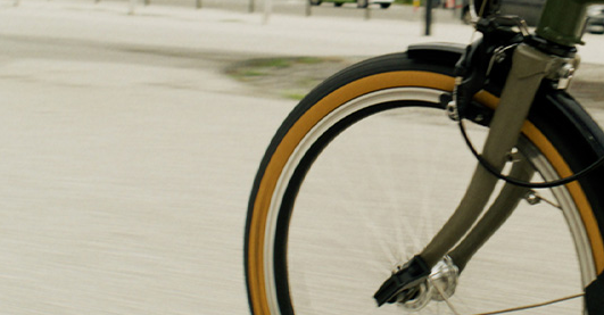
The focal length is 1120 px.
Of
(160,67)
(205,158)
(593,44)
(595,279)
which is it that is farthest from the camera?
(593,44)

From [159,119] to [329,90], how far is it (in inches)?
233

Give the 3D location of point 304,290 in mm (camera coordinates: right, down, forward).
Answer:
(6, 275, 2319)

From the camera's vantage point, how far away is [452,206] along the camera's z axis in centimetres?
211

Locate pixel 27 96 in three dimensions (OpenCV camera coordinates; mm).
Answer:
(-2181, -491, 9164)

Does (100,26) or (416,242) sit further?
(100,26)

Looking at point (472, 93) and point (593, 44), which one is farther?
point (593, 44)

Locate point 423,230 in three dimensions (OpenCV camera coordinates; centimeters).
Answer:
(24, 14, 217)

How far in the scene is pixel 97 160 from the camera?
6.31m

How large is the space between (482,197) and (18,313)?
77.6 inches

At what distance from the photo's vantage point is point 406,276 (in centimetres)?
214

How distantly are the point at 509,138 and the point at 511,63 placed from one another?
0.13 m

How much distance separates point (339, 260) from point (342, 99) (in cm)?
34

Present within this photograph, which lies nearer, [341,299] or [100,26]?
[341,299]

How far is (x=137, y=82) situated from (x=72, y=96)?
129 centimetres

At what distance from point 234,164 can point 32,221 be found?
1674 millimetres

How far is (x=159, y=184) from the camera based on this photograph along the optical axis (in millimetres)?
5666

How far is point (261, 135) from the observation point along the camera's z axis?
7.35 metres

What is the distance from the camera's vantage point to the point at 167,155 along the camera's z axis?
21.5 feet

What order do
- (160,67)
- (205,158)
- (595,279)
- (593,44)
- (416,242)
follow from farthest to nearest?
1. (593,44)
2. (160,67)
3. (205,158)
4. (416,242)
5. (595,279)

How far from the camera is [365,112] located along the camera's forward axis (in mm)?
2136

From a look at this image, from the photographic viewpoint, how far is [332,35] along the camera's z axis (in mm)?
21057

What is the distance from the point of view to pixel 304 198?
229cm
